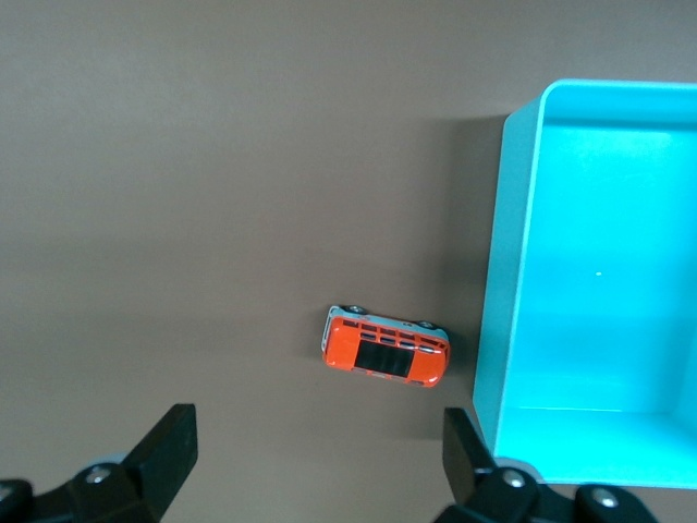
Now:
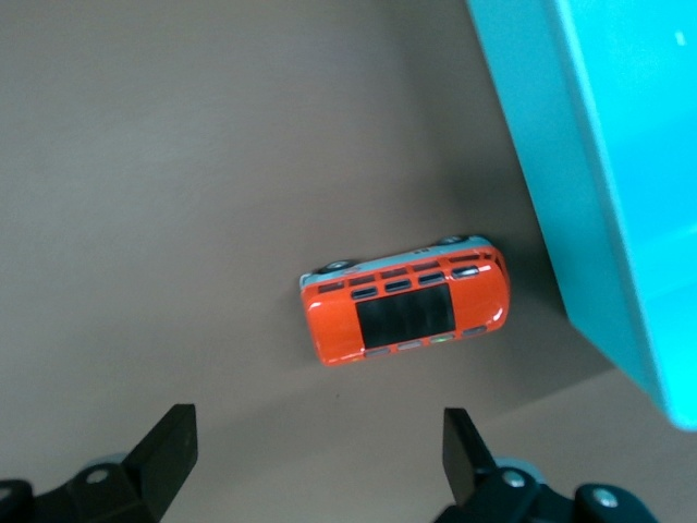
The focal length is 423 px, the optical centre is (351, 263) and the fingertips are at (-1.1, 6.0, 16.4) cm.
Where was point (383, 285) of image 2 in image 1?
[380, 336]
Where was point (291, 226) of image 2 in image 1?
[339, 274]
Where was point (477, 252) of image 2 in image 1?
[437, 340]
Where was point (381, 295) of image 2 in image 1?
[377, 342]
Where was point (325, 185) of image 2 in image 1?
[369, 260]
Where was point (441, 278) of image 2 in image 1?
[412, 346]
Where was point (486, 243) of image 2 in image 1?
[444, 336]
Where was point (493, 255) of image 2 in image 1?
[445, 346]
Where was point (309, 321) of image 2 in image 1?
[329, 337]
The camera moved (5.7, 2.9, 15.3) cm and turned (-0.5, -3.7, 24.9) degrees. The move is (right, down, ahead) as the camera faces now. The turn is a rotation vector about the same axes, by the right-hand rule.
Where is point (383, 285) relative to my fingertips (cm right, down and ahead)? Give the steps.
Match in image 1: (380, 336)
Lens distortion: small
Corrected for the turn = (380, 336) rotated by (0.5, 3.7, -24.9) degrees = (434, 308)
Parallax in x = 434 - 383 = 51 px
Pixels from centre = 434 - 351 = 83 px
Depth = (focal length · move right - pixels from centre · move ahead) / parallax = (423 · 5.7 - 83 · 15.3) / 51 = (2411.1 - 1269.9) / 51 = 1141.2 / 51 = 22.4 cm
Right of the camera = (x - centre x) · depth / focal length = (383 - 351) · 22.4 / 423 = 1.7 cm
Down from the camera = (y - centre y) · depth / focal length = (285 - 263) · 22.4 / 423 = 1.2 cm
From the fingertips = (right, down, depth) - fingertips = (1.7, 1.2, 22.4) - (-1.1, 6.0, 16.4) = (2.8, -4.8, 6.0) cm
Is that point where the fingertips would close? no
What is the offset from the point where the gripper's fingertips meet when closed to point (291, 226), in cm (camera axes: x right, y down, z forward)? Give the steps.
Match in image 1: (339, 274)
Lens distortion: small
Corrected for the turn = (339, 274) rotated by (0.5, 3.7, -24.9) degrees = (370, 269)
Parallax in x = 370 - 291 = 79 px
Pixels from centre = 370 - 351 = 19 px
Depth = (focal length · move right - pixels from centre · move ahead) / parallax = (423 · 5.7 - 19 · 15.3) / 79 = (2411.1 - 290.7) / 79 = 2120.4 / 79 = 26.8 cm
Right of the camera = (x - centre x) · depth / focal length = (291 - 351) · 26.8 / 423 = -3.8 cm
Down from the camera = (y - centre y) · depth / focal length = (226 - 263) · 26.8 / 423 = -2.3 cm
From the fingertips = (right, down, depth) - fingertips = (-3.8, -2.3, 26.8) - (-1.1, 6.0, 16.4) = (-2.7, -8.3, 10.4) cm
Is that point where the fingertips would close? no
